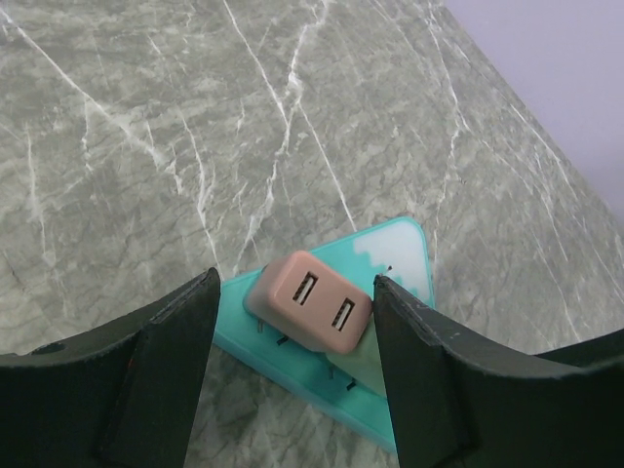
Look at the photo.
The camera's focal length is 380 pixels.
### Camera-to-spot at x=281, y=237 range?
Estimated at 24.1 centimetres.

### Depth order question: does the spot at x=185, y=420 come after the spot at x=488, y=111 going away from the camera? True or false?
false

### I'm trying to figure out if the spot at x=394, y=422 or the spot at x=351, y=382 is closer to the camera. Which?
It looks like the spot at x=394, y=422 is nearer.

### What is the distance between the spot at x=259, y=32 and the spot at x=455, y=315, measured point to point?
That's roughly 27.6 centimetres.

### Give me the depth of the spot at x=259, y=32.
The camera is 31.3 centimetres from the spot at x=259, y=32.

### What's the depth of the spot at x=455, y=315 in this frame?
The spot at x=455, y=315 sits about 28.9 centimetres away.

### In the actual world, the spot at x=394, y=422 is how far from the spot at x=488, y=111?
Around 45.4 centimetres, point to point.

